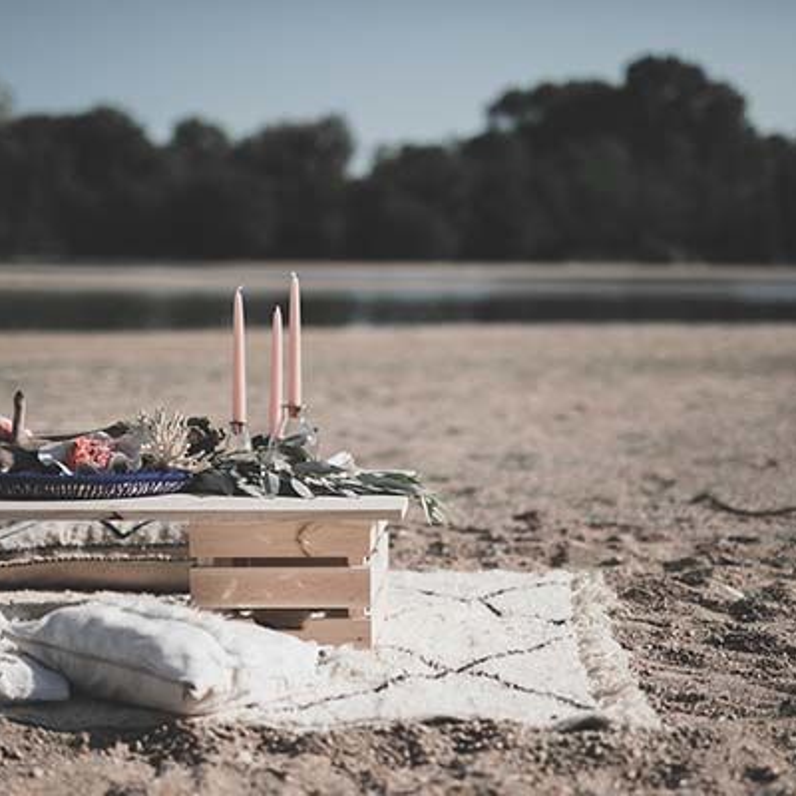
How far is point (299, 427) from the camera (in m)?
4.88
